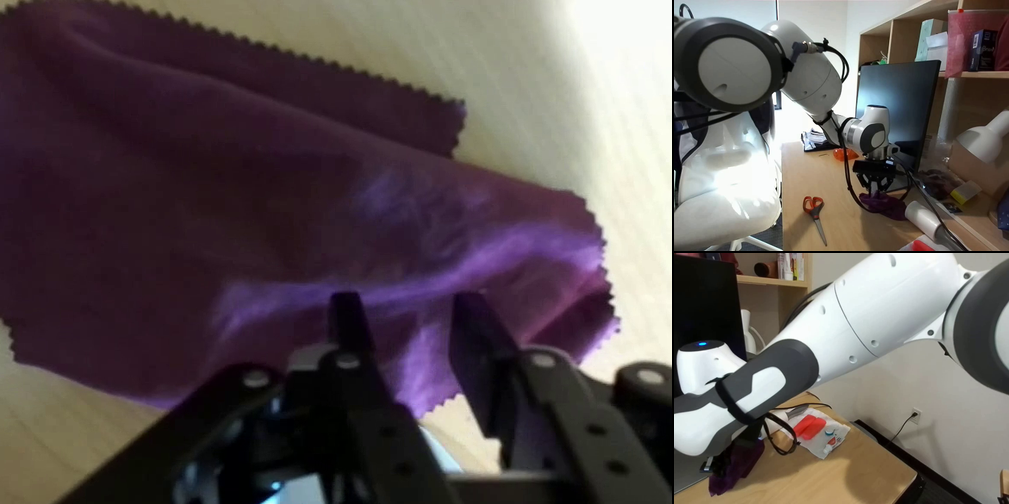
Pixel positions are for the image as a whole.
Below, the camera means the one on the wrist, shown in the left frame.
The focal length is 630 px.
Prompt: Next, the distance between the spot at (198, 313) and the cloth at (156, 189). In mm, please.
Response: About 37 millimetres

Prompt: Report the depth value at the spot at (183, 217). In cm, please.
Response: About 17.1 centimetres

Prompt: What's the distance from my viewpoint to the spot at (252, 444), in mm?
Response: About 114 millimetres

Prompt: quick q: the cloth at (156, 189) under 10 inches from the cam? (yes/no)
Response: Yes

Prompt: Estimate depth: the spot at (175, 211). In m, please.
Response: About 0.170 metres

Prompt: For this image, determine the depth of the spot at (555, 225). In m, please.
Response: About 0.171 metres

